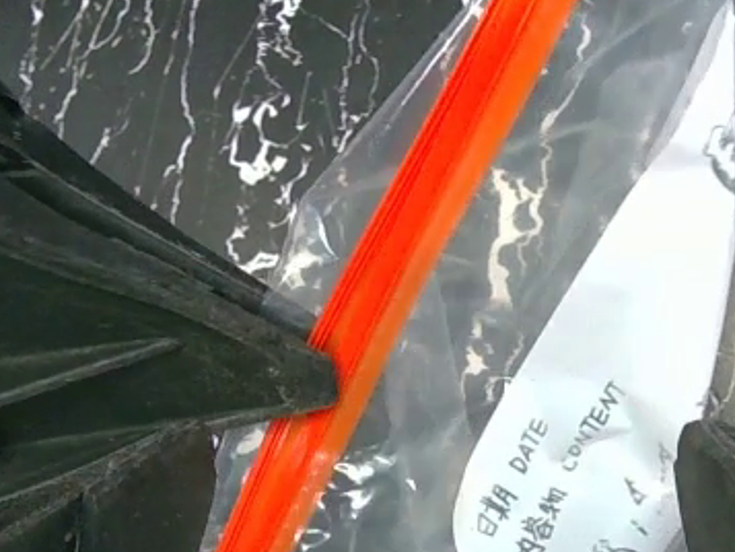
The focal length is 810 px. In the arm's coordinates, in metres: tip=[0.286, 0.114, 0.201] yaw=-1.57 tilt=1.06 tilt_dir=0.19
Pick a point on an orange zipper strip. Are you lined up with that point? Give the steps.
Orange zipper strip: pixel (353, 320)
Going straight down, the gripper lands at: (602, 452)
Error right in the image ≈ -0.027 m
Error up in the image ≈ 0.026 m
Image right, in the arm's axes = (cos(yaw), sin(yaw)) = (cos(-1.57), sin(-1.57)) = (0.001, -1.000)
Image up, in the arm's axes = (-sin(yaw), cos(yaw)) = (1.000, 0.001)
Move = error right × image right + error up × image up = -0.027 × (0.001, -1.000) + 0.026 × (1.000, 0.001) = (0.026, 0.027) m
New position = tip + move = (0.286, 0.114) + (0.026, 0.027) = (0.312, 0.141) m
Distance to move = √(0.026² + 0.027²) = 0.037 m
Lined up (within 0.02 m)? 0.037 ≥ 0.02, so no
